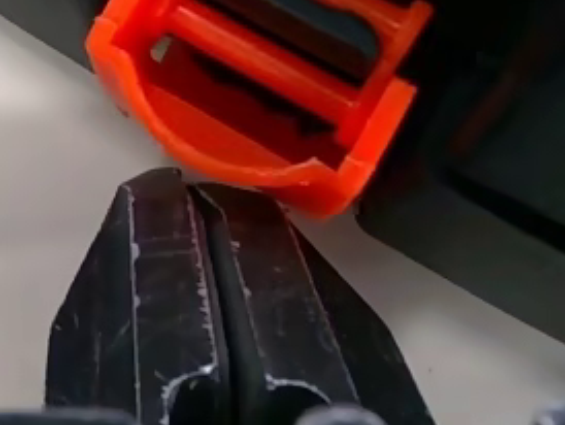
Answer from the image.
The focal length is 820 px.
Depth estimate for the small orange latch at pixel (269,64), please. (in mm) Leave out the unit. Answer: 75
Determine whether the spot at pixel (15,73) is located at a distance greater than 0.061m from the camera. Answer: yes
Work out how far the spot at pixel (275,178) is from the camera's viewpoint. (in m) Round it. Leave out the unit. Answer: 0.07
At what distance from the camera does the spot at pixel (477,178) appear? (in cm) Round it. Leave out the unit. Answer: 8
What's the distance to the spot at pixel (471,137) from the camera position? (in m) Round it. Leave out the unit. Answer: 0.07
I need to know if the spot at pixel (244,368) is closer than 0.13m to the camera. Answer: yes
